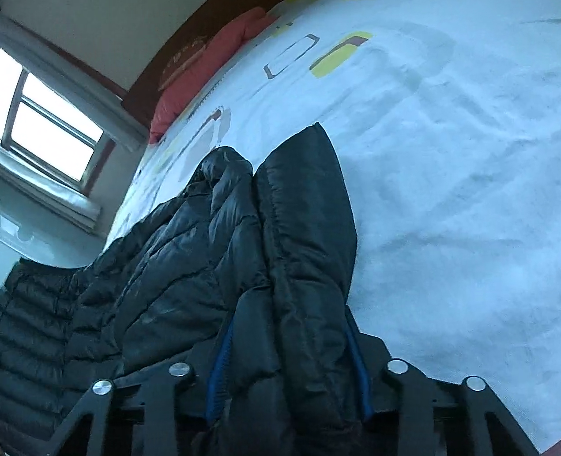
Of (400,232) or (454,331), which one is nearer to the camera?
(454,331)

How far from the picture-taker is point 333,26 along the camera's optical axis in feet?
1.096

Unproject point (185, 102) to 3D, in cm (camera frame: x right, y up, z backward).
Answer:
(-45.0, 60.2, -115.0)

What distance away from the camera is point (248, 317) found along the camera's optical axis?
100mm

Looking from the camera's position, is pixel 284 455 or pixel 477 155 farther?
pixel 477 155

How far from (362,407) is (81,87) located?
2126 mm

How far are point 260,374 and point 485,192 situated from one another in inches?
4.46

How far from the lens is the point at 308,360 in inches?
3.18

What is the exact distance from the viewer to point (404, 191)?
0.398 feet

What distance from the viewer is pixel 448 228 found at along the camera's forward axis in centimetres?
9.7

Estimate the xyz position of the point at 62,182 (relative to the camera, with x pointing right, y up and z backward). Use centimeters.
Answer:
(-200.7, 47.2, -192.3)

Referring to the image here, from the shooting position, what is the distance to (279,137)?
0.238 meters

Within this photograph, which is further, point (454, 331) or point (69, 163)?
point (69, 163)

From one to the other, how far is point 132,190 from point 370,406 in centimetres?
123.7

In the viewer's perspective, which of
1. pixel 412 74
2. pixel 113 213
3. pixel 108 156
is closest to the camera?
pixel 412 74

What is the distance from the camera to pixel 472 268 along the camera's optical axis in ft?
0.270

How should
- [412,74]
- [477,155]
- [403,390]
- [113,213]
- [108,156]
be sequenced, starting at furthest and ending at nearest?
[113,213] > [108,156] > [412,74] > [477,155] > [403,390]

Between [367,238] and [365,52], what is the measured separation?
20.5 centimetres

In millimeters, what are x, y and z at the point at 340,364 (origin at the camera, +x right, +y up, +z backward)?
(20, -44, -80)

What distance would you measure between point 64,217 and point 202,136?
242.6cm

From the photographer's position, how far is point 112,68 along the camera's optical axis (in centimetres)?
138.9

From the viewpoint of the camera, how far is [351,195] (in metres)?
0.144

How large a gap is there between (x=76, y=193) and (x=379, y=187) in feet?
8.526
